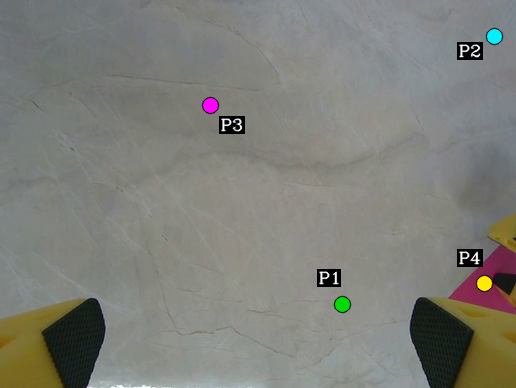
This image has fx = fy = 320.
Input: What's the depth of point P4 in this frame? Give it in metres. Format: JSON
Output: {"estimate_m": 0.360}
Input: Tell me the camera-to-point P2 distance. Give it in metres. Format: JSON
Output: {"estimate_m": 0.380}
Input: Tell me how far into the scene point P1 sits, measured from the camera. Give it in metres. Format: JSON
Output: {"estimate_m": 0.260}
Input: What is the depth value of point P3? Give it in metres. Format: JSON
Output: {"estimate_m": 0.210}
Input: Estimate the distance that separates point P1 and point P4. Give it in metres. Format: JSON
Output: {"estimate_m": 0.217}
